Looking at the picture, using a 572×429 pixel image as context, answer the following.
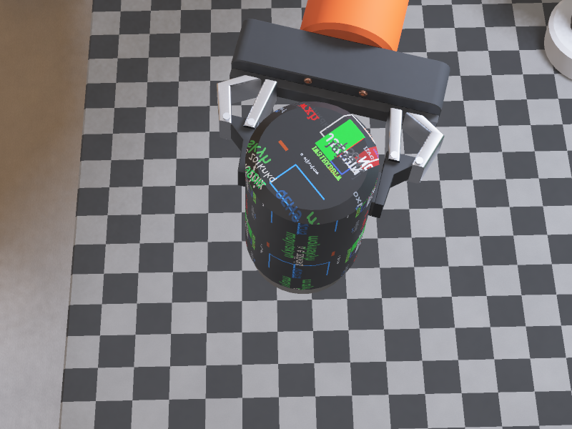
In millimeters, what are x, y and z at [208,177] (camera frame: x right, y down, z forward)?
(-72, -34, 1175)

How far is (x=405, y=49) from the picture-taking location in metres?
1.254

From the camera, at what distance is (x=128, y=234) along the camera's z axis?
1.143 meters

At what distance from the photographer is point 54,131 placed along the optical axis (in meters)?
2.237

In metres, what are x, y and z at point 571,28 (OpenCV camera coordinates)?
(0.274, -0.178, 1.220)

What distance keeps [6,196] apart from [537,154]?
1.208 m

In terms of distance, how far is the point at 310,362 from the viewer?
107.4 centimetres

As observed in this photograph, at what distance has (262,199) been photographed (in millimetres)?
685

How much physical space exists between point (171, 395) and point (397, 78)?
0.406 m

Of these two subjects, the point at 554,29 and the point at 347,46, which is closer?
the point at 347,46

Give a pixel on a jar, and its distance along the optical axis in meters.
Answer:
(308, 194), 0.682 meters

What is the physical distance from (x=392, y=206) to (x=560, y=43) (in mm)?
234

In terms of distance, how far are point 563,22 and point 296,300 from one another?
1.265 ft

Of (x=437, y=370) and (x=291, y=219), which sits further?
(x=437, y=370)

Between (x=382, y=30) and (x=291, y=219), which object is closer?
(x=291, y=219)

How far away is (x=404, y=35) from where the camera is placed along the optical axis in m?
1.264

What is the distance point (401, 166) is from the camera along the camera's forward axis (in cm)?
75.4

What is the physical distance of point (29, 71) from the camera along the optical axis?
2309 mm
